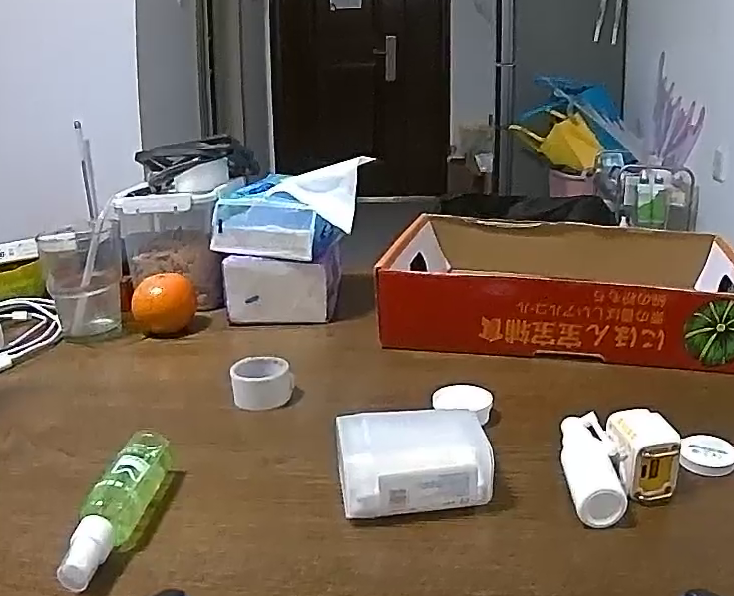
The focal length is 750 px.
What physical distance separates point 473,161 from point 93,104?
8.344 ft

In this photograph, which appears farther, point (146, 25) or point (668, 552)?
point (146, 25)

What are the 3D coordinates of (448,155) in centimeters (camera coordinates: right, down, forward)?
(53.6, -97.4, 500.1)

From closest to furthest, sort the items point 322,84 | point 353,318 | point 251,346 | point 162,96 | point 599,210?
point 251,346 < point 353,318 < point 599,210 < point 162,96 < point 322,84

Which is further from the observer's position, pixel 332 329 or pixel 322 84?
pixel 322 84

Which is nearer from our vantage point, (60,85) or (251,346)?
(251,346)

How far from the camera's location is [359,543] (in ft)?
1.269

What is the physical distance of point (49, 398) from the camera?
58.5 cm

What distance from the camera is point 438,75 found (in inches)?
190.85

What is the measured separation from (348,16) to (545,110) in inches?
90.88

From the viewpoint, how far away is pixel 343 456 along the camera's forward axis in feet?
1.306

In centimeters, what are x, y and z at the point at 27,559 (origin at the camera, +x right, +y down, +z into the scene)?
(-19.9, 14.2, 37.8)

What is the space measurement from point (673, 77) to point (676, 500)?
2358 mm

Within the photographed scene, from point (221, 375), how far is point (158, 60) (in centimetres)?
276.9

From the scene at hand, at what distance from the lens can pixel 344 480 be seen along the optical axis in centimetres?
39.6

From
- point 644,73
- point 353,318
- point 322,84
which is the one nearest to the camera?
point 353,318

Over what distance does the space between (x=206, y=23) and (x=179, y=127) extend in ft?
2.643

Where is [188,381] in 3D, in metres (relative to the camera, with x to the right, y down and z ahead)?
(-0.147, 0.066, 0.601)

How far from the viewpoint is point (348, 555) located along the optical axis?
1.237 feet

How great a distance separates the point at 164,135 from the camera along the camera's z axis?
10.359ft

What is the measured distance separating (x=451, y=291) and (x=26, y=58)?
9.273 feet

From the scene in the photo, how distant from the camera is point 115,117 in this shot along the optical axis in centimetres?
285.6

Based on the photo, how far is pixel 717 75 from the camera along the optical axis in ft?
6.505
